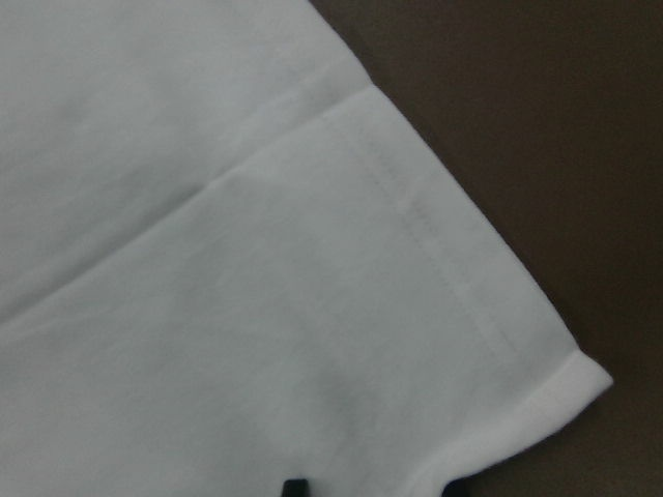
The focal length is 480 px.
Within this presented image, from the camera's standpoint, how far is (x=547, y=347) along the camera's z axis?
153 millimetres

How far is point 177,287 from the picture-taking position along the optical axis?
151mm

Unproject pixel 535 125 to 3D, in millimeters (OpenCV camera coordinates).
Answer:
(68, -41, 160)

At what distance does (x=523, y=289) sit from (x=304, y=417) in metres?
0.081

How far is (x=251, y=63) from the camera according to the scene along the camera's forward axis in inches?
6.11

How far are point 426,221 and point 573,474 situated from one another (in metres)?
0.093

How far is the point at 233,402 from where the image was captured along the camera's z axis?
0.487 feet

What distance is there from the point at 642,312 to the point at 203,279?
0.143 metres

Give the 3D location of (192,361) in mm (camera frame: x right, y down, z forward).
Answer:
(-44, 36, 150)

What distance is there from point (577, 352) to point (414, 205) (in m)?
0.070

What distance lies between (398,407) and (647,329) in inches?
3.38

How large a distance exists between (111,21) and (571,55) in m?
0.153

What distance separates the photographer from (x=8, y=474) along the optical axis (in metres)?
0.145

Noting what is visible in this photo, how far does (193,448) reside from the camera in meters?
0.147

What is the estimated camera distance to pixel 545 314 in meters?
0.154

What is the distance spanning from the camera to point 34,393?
0.147m

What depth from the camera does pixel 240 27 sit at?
6.14 inches

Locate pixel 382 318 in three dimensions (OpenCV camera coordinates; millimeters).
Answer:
(16, 23, 152)
